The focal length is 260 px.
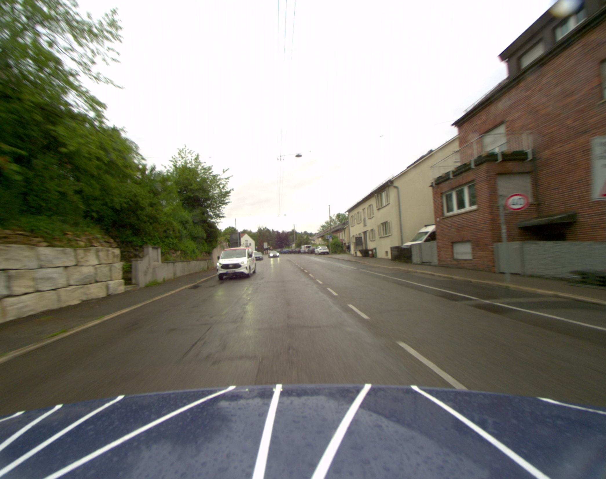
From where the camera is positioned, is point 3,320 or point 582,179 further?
point 582,179

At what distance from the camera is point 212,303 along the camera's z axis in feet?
28.6

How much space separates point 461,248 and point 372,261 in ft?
29.6

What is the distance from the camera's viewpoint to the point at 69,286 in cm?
803

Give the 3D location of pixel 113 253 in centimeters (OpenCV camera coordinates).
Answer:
(-809, 62, 1047)

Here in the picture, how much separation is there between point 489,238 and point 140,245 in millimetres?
17540

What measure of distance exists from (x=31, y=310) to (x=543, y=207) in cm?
1844

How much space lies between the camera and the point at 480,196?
12418 mm

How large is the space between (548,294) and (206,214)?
24.1 meters

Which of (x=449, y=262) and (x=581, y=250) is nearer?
(x=581, y=250)

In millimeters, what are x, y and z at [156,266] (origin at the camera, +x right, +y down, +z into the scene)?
(-8183, 1487, 13902)

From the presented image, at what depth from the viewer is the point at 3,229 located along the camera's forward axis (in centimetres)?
684

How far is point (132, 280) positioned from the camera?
11897mm

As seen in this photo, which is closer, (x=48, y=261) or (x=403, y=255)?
(x=48, y=261)

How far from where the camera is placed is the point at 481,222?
1243cm

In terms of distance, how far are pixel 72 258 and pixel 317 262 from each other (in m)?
19.8

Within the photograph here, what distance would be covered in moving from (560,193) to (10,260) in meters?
18.5

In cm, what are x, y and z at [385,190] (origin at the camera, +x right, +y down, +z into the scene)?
(715, -427, 2431)

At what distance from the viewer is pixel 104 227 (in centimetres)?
1427

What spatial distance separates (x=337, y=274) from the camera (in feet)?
51.1

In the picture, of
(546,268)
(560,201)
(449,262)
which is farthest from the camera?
(449,262)

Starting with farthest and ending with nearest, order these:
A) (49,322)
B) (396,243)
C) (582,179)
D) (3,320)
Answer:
(396,243) → (582,179) → (49,322) → (3,320)

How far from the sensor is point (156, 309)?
8199 millimetres
